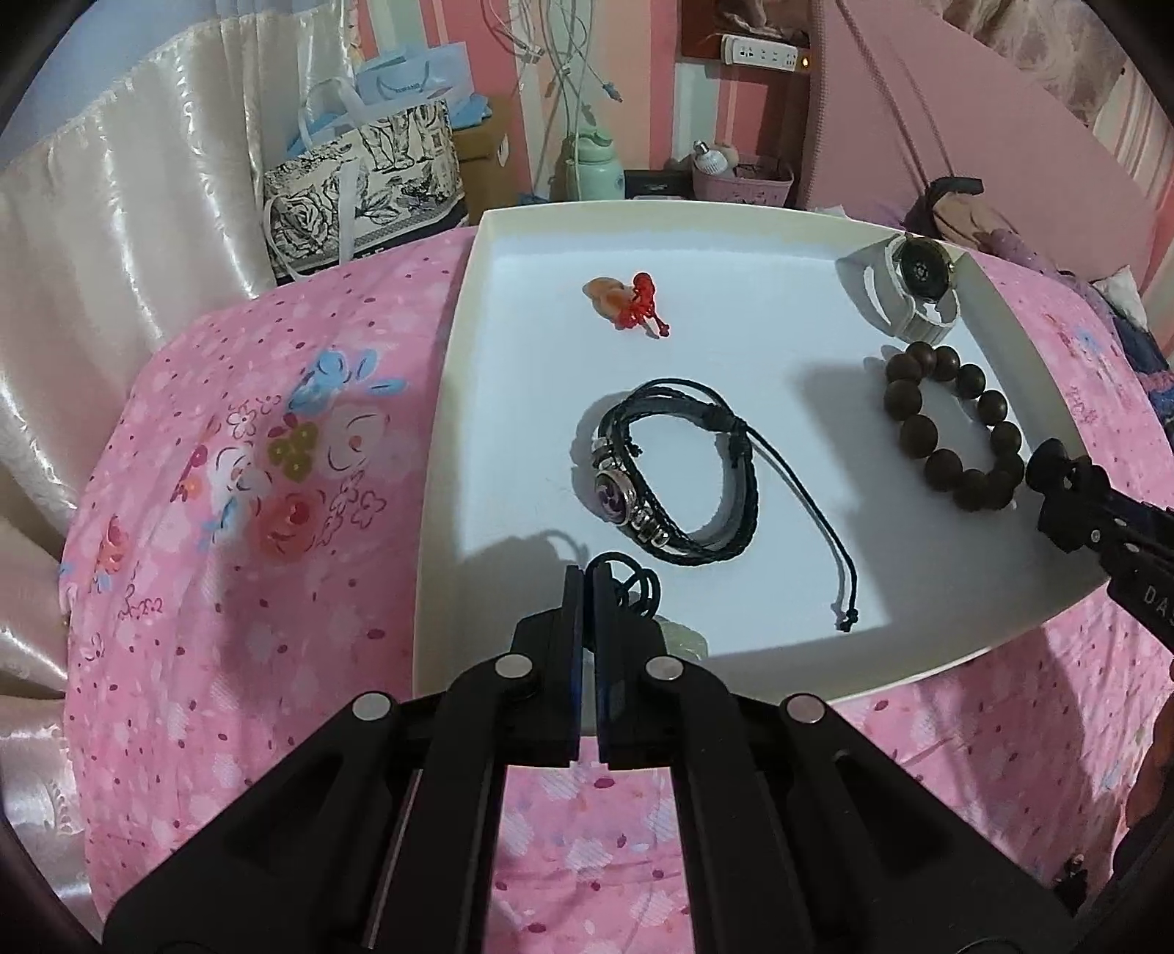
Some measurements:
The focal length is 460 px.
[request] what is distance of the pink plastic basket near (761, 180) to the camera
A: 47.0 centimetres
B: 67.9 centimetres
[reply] B
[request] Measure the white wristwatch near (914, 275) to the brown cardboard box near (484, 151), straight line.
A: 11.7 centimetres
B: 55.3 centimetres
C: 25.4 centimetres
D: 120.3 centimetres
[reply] B
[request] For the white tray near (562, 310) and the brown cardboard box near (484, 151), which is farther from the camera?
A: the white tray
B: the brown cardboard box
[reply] B
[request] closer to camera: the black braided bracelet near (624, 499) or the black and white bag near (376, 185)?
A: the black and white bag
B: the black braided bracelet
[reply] B
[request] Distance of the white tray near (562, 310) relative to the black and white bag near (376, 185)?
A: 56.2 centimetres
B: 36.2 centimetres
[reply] B
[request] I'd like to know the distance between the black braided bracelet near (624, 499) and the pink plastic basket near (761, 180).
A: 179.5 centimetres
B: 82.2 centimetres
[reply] B
